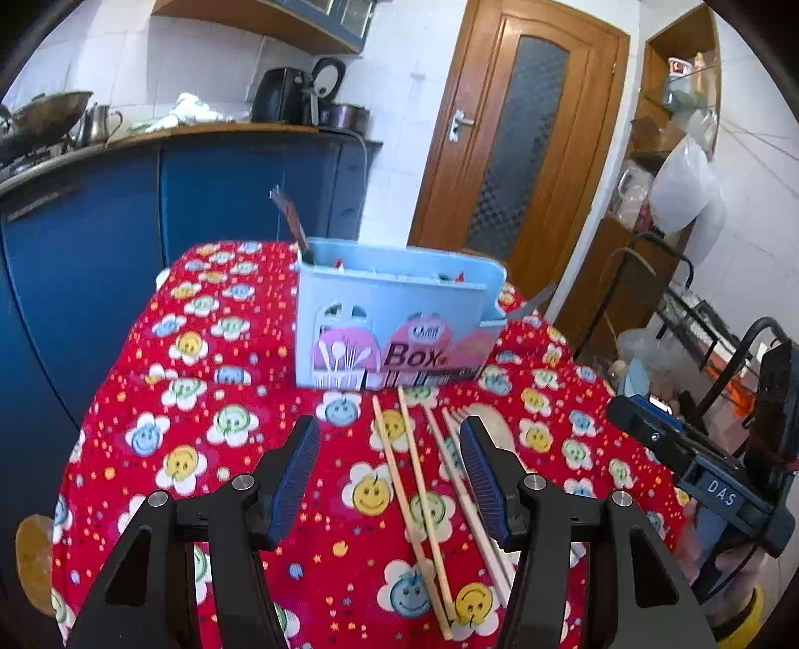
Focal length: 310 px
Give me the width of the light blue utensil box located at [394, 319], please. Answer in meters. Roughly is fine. 0.12
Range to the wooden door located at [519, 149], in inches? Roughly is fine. 47
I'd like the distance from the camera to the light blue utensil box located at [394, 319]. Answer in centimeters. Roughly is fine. 23
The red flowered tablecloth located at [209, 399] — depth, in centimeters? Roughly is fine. 22
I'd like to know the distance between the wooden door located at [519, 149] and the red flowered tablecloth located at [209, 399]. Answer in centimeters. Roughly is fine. 160
